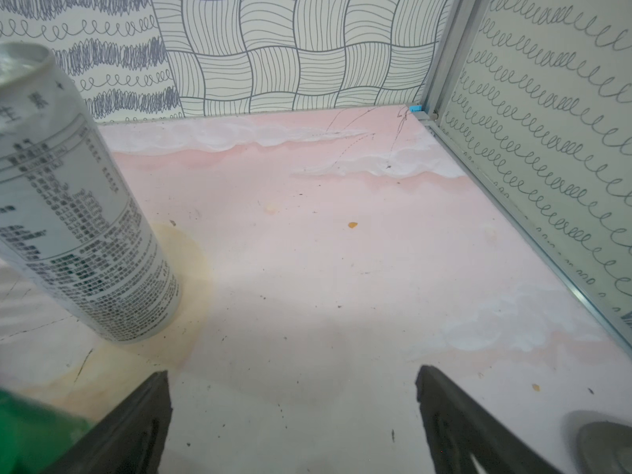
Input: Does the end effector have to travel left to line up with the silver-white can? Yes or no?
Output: Yes
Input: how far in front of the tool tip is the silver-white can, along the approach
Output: 2.1 centimeters
